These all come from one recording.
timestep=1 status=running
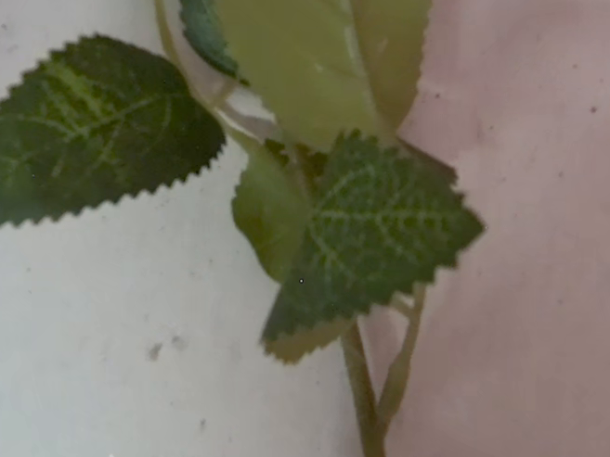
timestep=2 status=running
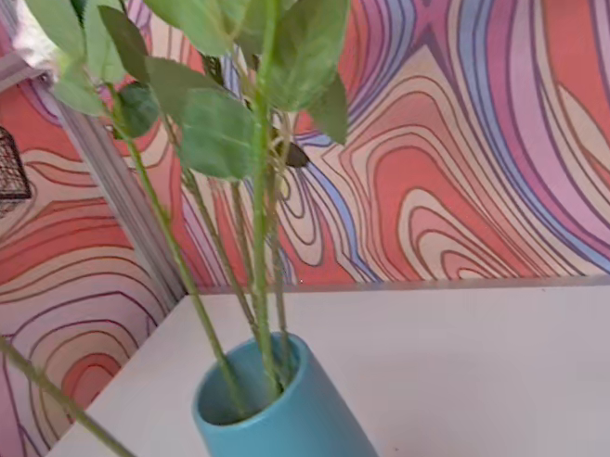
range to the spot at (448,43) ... 24 in
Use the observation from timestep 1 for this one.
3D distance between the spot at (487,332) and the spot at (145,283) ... 3 in
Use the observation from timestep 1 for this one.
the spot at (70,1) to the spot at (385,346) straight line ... 4 in
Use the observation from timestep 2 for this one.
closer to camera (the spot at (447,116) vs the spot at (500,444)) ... The spot at (500,444)
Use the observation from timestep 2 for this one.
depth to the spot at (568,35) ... 21 in
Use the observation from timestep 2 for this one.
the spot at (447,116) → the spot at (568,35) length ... 6 in
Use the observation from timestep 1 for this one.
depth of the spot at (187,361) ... 5 in
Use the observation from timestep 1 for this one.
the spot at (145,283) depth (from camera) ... 5 in
